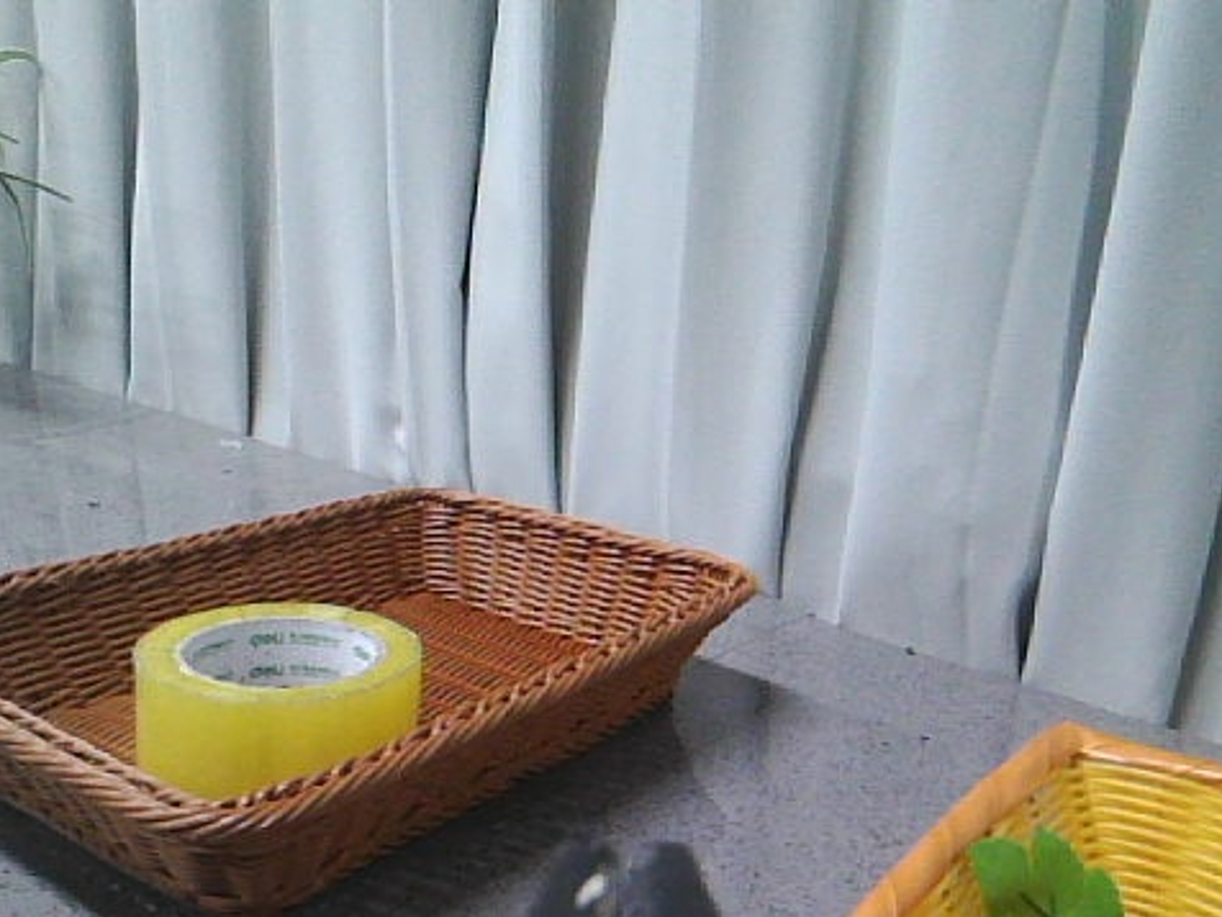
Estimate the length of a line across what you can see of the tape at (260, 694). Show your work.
Real size ≈ 10.3 cm
Edge pixels: (138, 704), (420, 695)
Apparent size = √((420 − 138)² + (704 − 695)²) = 282 px
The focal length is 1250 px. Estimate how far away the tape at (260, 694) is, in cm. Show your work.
Distance from the camera = focal length × real size ÷ apparent size = 1250 × 10.3 ÷ 282 = 45.7 cm
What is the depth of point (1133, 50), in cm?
59.8
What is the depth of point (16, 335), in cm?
130.6
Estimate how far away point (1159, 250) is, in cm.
59.6
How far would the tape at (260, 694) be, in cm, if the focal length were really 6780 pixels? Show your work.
Distance from the camera = focal length × real size ÷ apparent size = 6780 × 10.3 ÷ 282 = 247.6 cm
